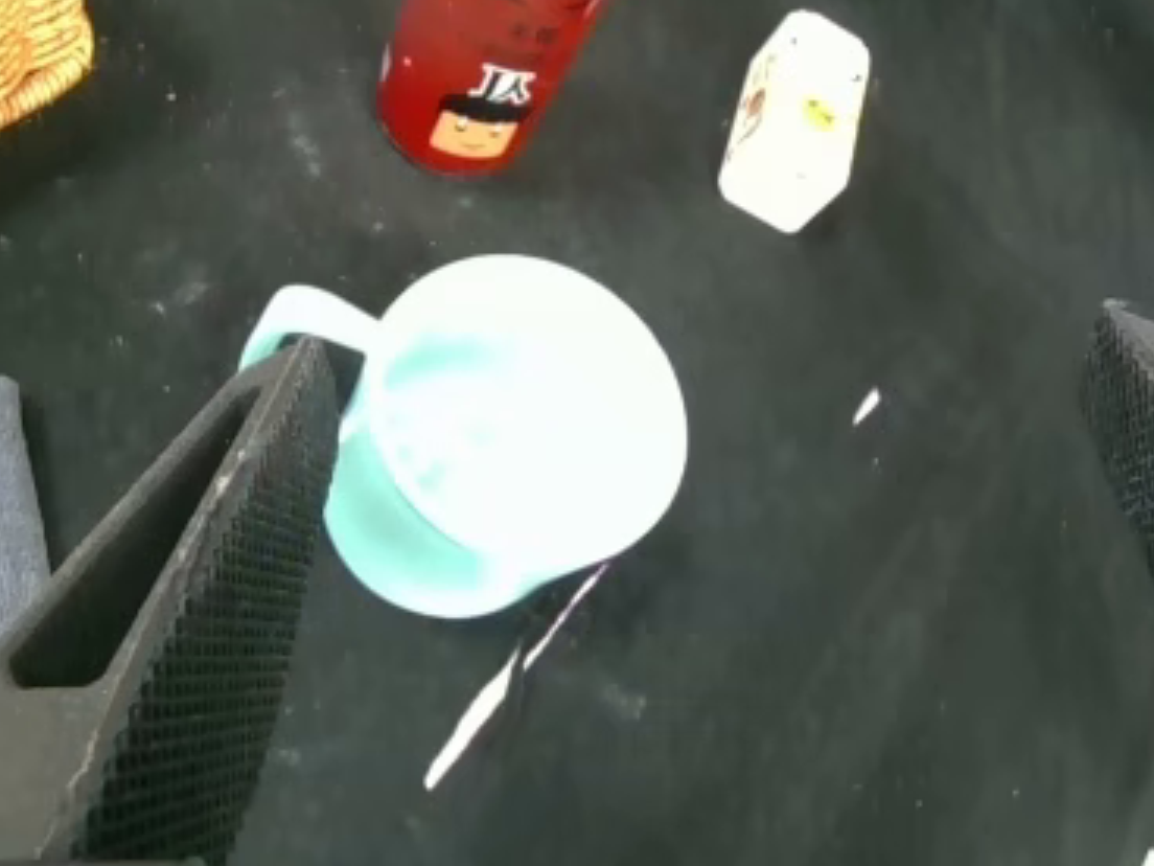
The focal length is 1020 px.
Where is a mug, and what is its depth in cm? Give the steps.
Position in the image: (506, 428)
Opposite edges: (417, 282), (561, 575)
Span in the image = √((561 - 417)² + (575 - 282)²) = 326 px
Real span ≈ 7.5 cm
Distance from the camera = focal length · real span / span in the image = 1020 · 7.5 / 326 = 23.5 cm
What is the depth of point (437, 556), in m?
0.241
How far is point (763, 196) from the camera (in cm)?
41.5
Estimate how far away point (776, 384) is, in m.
0.398
